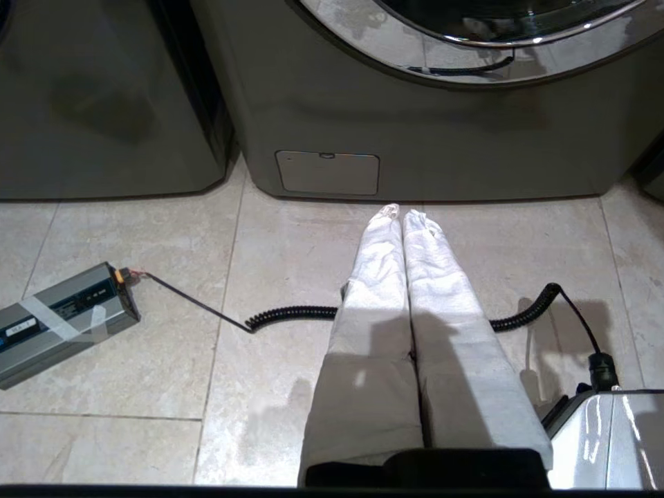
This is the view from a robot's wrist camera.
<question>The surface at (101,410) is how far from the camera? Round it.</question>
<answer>0.68 m.</answer>
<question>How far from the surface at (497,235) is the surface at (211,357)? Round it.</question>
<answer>0.51 m.</answer>
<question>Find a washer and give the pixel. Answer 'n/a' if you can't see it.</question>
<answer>(414,131)</answer>
